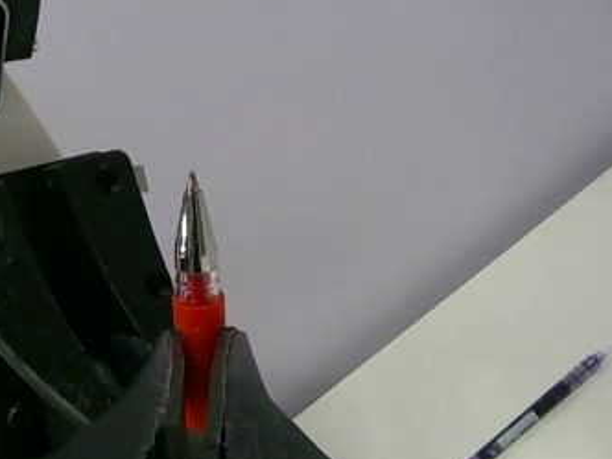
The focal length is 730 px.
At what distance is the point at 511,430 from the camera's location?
479 millimetres

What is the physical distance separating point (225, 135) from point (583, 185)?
31.7cm

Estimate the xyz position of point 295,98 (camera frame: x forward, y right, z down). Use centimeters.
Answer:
(60.7, -1.0, -10.7)

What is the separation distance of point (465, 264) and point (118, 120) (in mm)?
333

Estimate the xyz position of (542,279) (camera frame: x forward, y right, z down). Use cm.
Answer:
(58.5, 18.2, 3.9)

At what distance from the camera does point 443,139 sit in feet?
2.085

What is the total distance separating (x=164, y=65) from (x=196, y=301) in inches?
18.83

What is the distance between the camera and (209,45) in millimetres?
582

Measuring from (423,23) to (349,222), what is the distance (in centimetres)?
17.6

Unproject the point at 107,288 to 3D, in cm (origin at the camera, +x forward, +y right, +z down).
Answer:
(18.3, -5.1, 1.5)

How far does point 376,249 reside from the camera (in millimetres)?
665

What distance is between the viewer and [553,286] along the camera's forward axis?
56.9cm

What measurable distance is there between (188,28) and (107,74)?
7.5cm

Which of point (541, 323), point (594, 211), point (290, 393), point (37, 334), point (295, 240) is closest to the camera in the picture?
point (37, 334)

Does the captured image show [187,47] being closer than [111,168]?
No

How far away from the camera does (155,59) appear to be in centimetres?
58.0

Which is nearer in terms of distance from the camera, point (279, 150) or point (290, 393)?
point (279, 150)

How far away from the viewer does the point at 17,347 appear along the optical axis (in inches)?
6.37

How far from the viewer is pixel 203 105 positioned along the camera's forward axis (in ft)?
1.966

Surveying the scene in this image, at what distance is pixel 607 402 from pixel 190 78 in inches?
15.02

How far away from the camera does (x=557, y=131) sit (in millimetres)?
645

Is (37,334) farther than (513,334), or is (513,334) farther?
(513,334)

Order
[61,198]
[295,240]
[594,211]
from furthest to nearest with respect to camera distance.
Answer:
[295,240]
[594,211]
[61,198]
